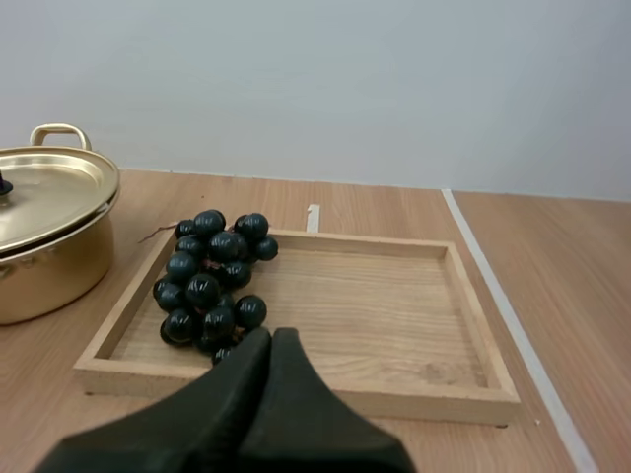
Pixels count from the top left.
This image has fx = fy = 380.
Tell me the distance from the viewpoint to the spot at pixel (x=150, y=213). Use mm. Approx. 408mm.
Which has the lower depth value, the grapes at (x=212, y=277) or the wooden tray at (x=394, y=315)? The grapes.
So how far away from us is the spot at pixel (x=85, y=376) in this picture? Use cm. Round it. Approx. 23cm.
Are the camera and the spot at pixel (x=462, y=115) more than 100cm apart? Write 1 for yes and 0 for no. 0
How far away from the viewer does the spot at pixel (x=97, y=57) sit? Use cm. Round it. Approx. 41cm.
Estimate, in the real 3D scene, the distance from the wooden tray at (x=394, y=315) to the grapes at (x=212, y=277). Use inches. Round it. Approx. 6in.
